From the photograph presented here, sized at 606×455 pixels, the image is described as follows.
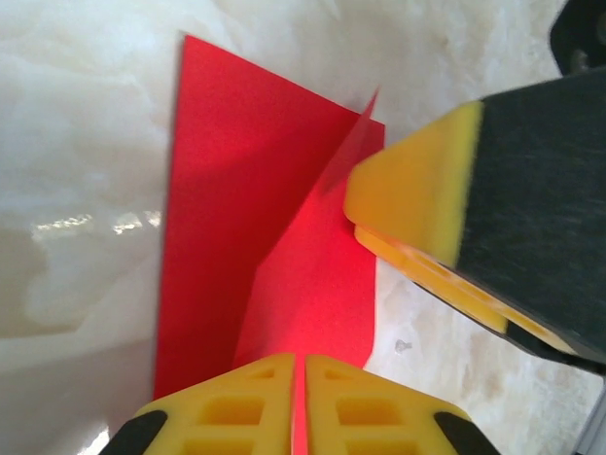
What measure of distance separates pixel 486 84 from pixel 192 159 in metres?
0.20

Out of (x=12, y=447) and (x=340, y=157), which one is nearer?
(x=12, y=447)

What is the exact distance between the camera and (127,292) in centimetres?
9.5

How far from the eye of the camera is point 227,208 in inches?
4.48

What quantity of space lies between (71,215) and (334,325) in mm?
97

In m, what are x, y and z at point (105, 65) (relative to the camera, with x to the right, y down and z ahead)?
(-0.047, -0.039, 0.090)

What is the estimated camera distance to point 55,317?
8.4 cm

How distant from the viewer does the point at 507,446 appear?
271 mm

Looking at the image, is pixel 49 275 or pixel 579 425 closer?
pixel 49 275

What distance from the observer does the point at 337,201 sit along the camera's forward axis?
0.14 metres

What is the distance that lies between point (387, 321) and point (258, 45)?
4.81 inches

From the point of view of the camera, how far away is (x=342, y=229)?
148 millimetres

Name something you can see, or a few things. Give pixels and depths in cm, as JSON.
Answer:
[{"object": "paper", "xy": [246, 210], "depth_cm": 11.8}]

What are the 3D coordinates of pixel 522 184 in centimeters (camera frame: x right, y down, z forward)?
(3.6, -0.7, 6.3)

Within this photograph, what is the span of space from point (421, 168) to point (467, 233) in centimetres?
1.9

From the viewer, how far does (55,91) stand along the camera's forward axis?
83 millimetres

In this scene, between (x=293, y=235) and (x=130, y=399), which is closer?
(x=130, y=399)

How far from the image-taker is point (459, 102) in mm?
210
